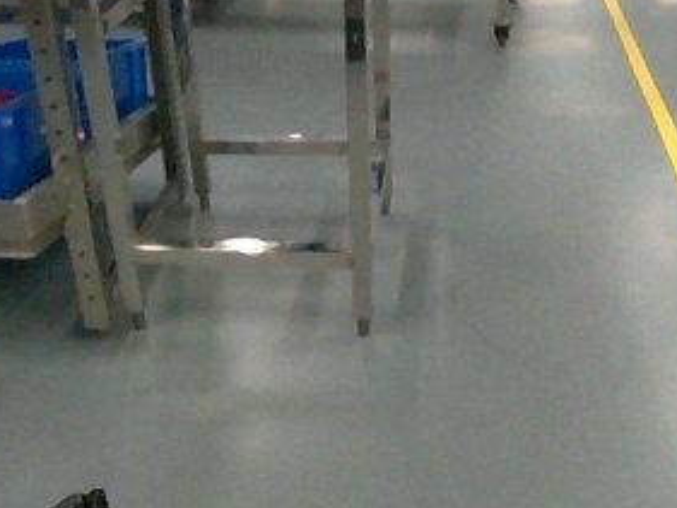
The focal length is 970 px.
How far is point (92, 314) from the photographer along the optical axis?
1948mm

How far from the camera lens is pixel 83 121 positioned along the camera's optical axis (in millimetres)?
1832

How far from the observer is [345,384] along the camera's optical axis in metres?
1.812

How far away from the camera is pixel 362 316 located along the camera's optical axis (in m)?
1.938

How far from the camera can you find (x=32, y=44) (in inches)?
66.38

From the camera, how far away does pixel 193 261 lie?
191.5cm

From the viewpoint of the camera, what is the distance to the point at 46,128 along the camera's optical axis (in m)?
1.764

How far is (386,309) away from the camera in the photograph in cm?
204.5

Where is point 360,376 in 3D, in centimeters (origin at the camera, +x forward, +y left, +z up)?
(182.6, -4.2, -23.4)

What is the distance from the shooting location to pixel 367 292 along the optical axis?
1.905 m
